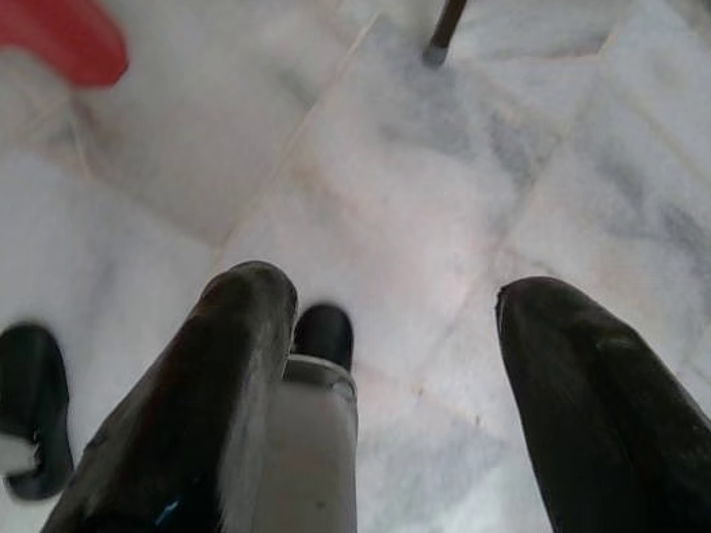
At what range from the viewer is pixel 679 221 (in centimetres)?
69.7

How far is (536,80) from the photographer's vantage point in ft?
2.22

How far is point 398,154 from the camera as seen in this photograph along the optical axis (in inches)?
26.08

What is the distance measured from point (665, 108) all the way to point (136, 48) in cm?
65.7

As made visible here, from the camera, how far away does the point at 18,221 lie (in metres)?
0.63

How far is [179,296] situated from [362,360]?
23.0cm

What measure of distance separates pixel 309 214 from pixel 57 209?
0.953 feet

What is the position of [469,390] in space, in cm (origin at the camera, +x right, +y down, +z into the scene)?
(13.9, 15.3, 67.1)

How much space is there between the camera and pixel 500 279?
0.68 metres

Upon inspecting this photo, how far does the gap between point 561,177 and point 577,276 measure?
0.13 m

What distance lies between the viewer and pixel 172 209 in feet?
2.10

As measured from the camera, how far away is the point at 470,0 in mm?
667

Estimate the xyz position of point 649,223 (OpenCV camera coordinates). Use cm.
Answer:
(37.4, -5.4, 69.3)

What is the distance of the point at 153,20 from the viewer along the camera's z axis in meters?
0.64

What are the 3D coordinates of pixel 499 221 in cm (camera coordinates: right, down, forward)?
(17.6, -5.6, 67.4)

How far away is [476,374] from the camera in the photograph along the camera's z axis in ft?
2.21

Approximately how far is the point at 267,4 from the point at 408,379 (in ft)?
1.58

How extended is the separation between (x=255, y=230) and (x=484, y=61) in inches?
13.71
